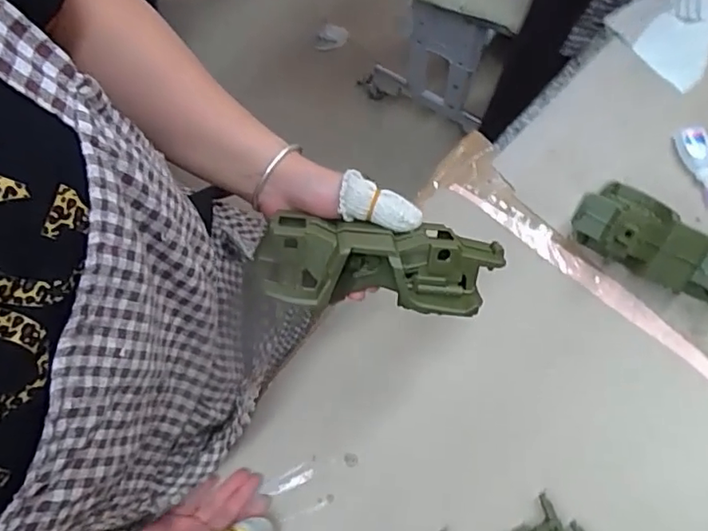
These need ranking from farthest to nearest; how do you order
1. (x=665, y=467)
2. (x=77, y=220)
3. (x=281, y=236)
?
1. (x=665, y=467)
2. (x=281, y=236)
3. (x=77, y=220)

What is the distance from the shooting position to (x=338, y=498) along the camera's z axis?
22.71 inches

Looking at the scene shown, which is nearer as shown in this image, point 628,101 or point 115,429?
point 115,429

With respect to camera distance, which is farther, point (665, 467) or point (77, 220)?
point (665, 467)

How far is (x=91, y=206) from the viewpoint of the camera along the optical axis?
251 mm

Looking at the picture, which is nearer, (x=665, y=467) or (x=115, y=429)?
(x=115, y=429)

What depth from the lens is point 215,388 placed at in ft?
1.590

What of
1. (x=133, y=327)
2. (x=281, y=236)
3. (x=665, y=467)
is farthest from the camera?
(x=665, y=467)

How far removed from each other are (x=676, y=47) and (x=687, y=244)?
0.296 metres

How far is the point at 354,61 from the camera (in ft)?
5.102

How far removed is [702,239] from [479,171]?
25.0cm

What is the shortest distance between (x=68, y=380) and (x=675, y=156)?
0.678m

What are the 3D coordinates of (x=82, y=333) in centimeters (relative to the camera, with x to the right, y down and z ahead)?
(-12.1, 3.0, 26.1)

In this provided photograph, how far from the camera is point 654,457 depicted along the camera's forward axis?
55.3cm

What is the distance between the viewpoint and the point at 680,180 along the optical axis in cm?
66.2

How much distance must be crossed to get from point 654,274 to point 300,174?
15.82 inches

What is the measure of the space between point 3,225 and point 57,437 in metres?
0.095

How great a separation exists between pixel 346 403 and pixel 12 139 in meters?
0.448

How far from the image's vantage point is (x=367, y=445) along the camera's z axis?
589 mm

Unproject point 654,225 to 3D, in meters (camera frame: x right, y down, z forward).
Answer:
(0.309, -0.041, 0.575)

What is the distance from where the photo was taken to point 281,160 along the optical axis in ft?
1.456

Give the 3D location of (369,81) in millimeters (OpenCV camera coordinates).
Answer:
(41, -481, 1493)

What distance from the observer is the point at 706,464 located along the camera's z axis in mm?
546
